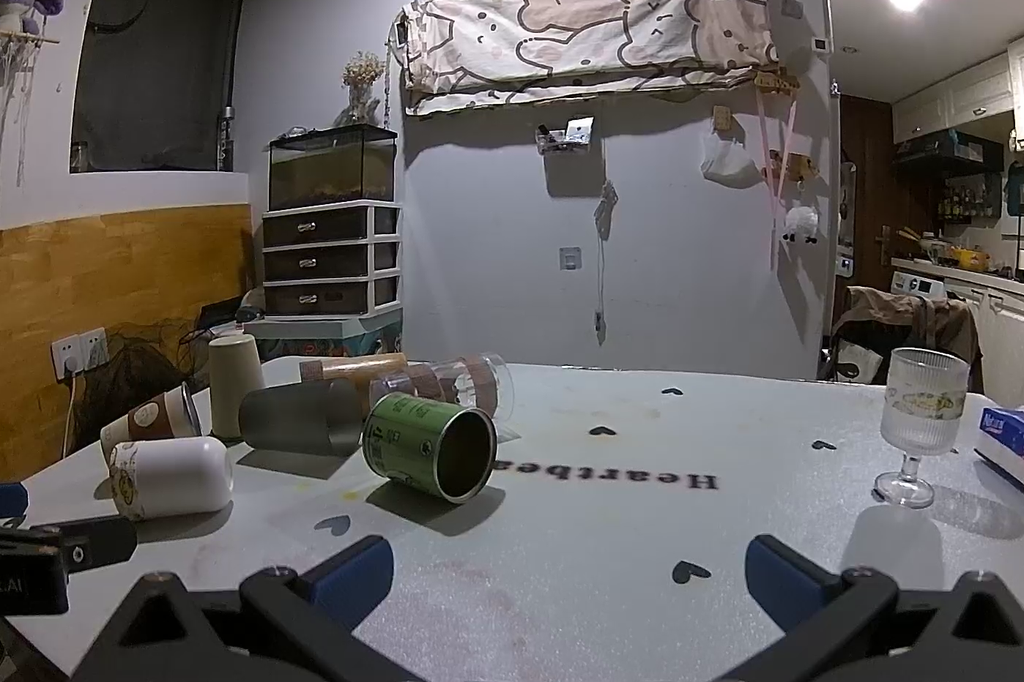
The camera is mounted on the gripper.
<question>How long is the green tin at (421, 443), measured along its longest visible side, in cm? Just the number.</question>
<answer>10.7</answer>
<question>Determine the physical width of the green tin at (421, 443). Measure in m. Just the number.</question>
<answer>0.066</answer>
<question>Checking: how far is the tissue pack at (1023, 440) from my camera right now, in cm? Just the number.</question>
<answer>39.1</answer>
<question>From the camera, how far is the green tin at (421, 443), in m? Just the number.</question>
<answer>0.381</answer>
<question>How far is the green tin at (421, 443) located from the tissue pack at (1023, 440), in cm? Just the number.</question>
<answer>54.2</answer>
